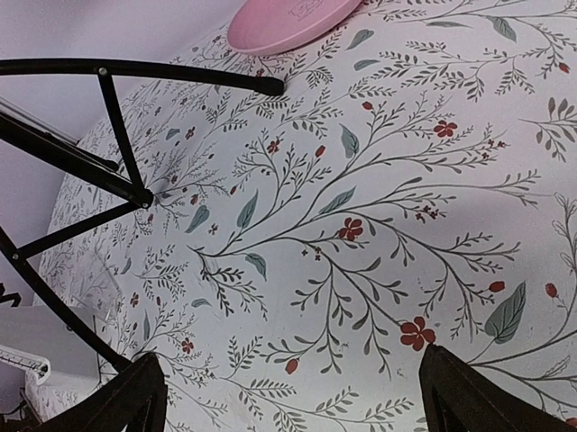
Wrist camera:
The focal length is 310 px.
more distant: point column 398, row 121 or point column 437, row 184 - point column 398, row 121
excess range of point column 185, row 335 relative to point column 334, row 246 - 4.3 cm
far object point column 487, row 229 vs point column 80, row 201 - point column 80, row 201
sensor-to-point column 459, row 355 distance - 12.9 cm
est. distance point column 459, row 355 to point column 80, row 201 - 64.5 cm
